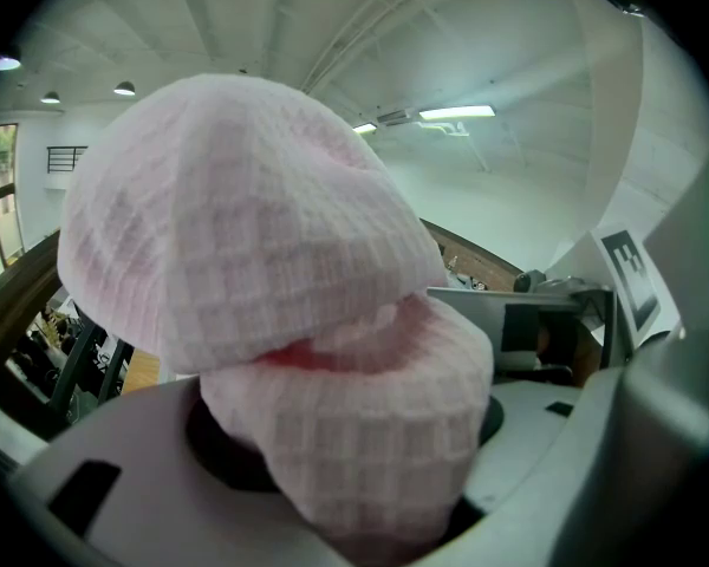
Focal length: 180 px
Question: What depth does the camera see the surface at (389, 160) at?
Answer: 3.95m

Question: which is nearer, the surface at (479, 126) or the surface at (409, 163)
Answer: the surface at (479, 126)

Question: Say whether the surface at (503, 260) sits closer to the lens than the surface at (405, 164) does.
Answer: yes

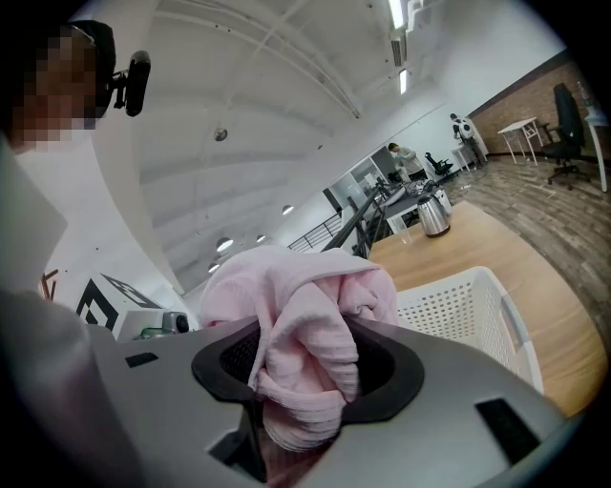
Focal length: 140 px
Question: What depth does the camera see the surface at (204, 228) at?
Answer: 3.68m

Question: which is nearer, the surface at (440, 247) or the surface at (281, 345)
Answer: the surface at (281, 345)

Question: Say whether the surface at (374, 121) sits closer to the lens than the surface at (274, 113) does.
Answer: no

